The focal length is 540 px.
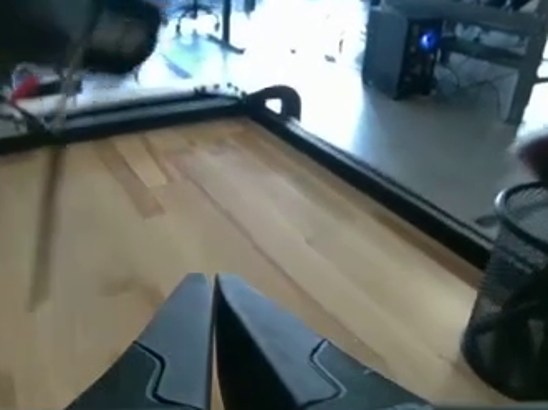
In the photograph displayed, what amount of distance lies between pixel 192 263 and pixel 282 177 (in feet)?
0.574

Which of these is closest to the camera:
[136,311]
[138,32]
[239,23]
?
[138,32]

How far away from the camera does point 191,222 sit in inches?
18.41

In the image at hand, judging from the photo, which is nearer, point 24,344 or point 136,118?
point 24,344

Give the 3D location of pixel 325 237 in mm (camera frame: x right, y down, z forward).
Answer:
(40, 27, 462)

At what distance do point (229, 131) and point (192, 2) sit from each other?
14.533 feet

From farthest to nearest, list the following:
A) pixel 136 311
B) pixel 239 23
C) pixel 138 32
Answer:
pixel 239 23, pixel 136 311, pixel 138 32

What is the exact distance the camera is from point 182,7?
4690 mm

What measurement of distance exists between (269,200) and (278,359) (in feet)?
1.447

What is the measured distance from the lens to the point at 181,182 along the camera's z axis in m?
0.531

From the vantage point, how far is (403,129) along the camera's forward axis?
10.089 feet

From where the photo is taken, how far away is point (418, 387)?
328 millimetres

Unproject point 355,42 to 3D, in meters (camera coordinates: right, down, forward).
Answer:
(0.597, -1.253, 4.338)

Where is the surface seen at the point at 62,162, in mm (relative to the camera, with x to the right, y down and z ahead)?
(-231, -47, 559)

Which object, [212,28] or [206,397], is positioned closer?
[206,397]

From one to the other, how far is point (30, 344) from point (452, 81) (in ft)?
12.137

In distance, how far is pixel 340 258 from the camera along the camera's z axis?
0.437 m

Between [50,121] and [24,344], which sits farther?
[50,121]

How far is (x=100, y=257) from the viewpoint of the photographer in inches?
16.17

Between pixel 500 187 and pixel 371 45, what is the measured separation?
1.522 m

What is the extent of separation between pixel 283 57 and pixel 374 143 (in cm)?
170.8

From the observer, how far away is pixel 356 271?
42.3 cm

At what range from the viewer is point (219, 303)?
0.299 feet
